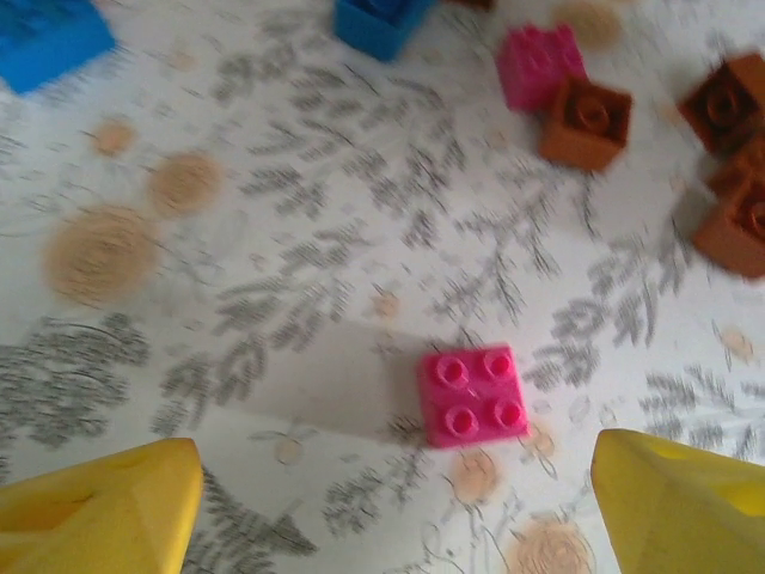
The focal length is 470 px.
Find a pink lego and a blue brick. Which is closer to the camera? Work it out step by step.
Pink lego: at (471, 401), depth ≈ 15.3 cm
Blue brick: at (49, 36), depth ≈ 18.8 cm
Depths: 15.3 < 18.8
Closer to the camera: pink lego
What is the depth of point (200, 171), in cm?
19.4
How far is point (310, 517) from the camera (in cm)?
15.5
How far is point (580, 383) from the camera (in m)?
0.180
